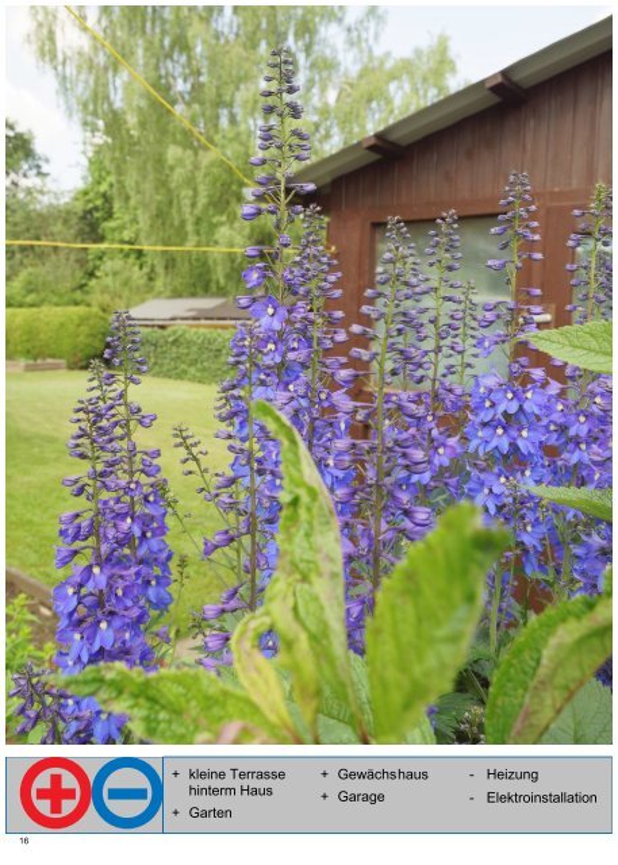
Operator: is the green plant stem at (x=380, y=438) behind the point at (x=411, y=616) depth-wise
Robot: Yes.
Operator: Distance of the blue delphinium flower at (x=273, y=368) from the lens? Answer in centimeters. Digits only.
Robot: 136.3
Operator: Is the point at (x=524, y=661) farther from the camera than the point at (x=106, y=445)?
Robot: No.
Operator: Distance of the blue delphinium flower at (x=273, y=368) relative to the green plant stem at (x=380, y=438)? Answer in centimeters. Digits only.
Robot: 21.1
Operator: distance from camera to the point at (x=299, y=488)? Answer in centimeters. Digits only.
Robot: 80.3
